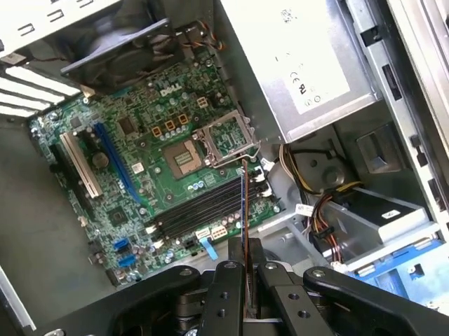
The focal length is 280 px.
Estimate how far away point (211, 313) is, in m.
0.08
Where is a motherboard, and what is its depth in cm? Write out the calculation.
Pixel: (144, 157)
Endpoints: (75, 211), (251, 128)
Size in the image = sqrt((251 - 75)^2 + (211 - 128)^2) = 195 px
Real size: about 24.9 cm
Distance from the camera = focal length * real size / size in the image = 280 * 24.9 / 195 = 35.8 cm
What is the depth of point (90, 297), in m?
0.32
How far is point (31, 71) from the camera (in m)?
0.25
